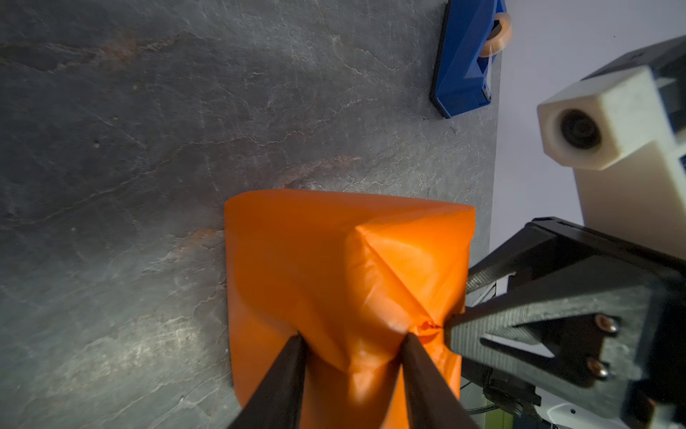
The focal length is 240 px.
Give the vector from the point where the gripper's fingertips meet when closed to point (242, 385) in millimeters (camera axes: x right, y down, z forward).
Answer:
(-69, 56, 65)

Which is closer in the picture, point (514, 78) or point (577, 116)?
point (577, 116)

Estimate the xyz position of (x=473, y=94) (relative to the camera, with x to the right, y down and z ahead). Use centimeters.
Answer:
(16.9, -14.5, 32.2)

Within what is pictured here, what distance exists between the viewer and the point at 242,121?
0.169 metres

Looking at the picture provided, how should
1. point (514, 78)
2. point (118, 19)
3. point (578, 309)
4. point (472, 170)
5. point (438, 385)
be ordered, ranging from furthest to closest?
point (514, 78)
point (472, 170)
point (118, 19)
point (578, 309)
point (438, 385)

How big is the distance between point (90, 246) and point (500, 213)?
727 millimetres

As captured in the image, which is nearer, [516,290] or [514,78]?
[516,290]

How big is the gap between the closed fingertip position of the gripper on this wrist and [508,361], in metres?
0.080

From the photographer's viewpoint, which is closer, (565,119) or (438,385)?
(438,385)

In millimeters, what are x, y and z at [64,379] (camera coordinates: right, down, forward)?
(-140, 78, 119)

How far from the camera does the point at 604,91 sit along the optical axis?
93 mm

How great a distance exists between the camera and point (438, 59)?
34.8cm

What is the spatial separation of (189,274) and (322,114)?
15.5cm

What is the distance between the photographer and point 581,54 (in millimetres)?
523

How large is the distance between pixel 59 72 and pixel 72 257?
0.081 meters

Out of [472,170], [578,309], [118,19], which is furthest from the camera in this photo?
[472,170]

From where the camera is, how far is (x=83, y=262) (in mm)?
120

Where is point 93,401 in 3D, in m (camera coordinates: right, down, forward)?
(-0.134, 0.094, 0.127)

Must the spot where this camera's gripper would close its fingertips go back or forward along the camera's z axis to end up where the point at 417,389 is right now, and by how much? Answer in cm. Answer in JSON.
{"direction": "back", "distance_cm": 2.8}

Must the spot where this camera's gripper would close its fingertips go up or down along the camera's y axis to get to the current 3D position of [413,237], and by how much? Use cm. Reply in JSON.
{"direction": "up", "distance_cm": 4.2}

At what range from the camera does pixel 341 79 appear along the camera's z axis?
22.8 centimetres

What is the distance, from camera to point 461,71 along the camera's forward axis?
0.323 meters

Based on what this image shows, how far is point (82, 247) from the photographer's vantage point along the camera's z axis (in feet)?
0.394

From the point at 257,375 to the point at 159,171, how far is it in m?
0.121

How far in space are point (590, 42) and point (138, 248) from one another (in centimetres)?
82.0

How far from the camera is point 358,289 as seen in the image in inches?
3.10

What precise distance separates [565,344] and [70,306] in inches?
9.57
